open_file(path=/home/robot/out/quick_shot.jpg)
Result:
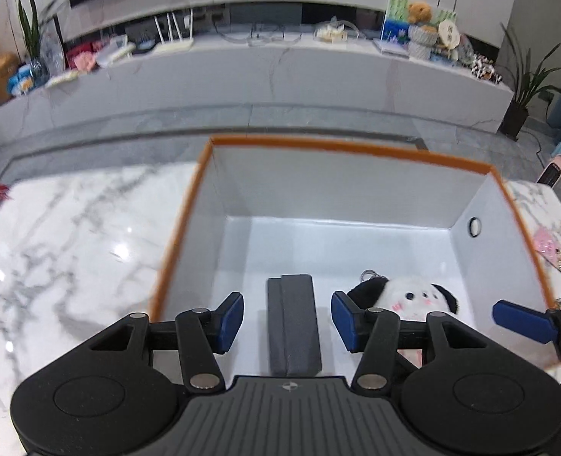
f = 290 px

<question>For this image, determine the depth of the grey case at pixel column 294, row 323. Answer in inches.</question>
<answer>7.2</answer>
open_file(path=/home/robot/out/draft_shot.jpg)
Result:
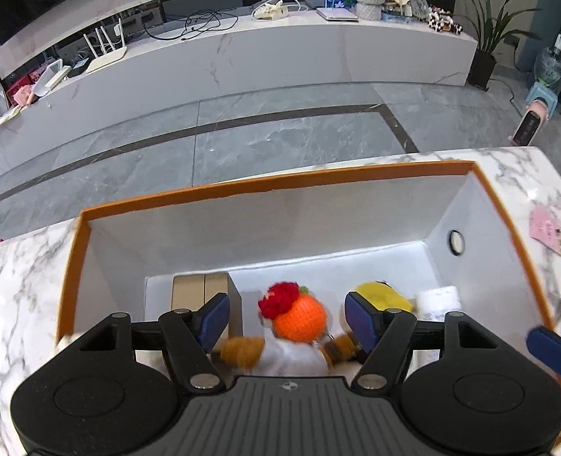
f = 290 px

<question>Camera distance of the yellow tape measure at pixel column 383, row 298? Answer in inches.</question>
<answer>8.5</answer>
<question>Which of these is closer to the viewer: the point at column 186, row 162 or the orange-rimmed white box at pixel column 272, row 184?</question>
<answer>orange-rimmed white box at pixel column 272, row 184</answer>
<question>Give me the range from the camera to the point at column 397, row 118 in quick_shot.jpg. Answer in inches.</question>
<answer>49.3</answer>
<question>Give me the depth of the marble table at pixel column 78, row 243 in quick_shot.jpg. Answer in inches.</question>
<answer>12.3</answer>
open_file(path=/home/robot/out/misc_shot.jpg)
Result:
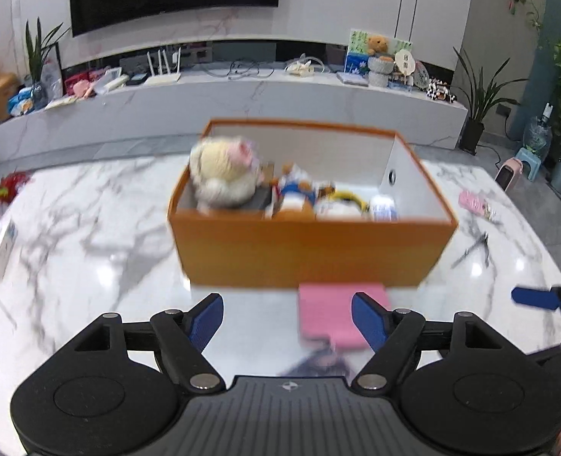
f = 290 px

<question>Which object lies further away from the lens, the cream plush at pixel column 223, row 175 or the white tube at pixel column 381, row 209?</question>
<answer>white tube</answer>
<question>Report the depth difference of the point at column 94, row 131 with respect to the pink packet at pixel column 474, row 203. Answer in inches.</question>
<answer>33.8</answer>
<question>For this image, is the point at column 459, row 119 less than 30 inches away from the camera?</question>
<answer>no</answer>
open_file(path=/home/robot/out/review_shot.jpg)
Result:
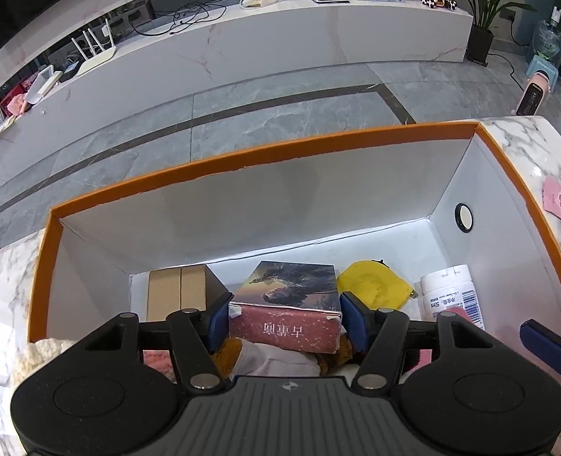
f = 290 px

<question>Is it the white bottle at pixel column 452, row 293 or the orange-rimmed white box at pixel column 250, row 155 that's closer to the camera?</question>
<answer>orange-rimmed white box</answer>
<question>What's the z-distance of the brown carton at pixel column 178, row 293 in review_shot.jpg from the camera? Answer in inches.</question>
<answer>6.6</answer>
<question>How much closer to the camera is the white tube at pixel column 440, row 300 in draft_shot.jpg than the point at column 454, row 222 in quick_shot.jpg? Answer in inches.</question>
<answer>4.3</answer>
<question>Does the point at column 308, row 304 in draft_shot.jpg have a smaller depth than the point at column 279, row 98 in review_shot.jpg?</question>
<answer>yes</answer>
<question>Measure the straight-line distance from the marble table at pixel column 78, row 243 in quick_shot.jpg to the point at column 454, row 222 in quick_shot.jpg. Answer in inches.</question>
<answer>19.3</answer>
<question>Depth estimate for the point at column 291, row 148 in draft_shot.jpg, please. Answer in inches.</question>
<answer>37.0</answer>
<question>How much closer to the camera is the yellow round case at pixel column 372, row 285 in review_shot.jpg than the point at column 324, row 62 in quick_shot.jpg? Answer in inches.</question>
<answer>35.2</answer>
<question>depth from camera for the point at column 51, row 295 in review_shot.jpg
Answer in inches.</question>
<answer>5.2</answer>
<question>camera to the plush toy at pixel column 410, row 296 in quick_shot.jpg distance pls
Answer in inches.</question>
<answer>8.1</answer>
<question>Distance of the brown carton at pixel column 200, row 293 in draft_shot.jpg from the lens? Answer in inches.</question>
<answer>7.5</answer>
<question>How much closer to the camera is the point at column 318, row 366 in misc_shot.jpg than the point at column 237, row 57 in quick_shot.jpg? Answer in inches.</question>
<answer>32.6</answer>
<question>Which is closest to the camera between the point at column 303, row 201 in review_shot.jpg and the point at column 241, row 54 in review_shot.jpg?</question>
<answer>point at column 303, row 201 in review_shot.jpg</answer>
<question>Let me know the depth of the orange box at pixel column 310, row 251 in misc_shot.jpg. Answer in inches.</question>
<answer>10.9</answer>
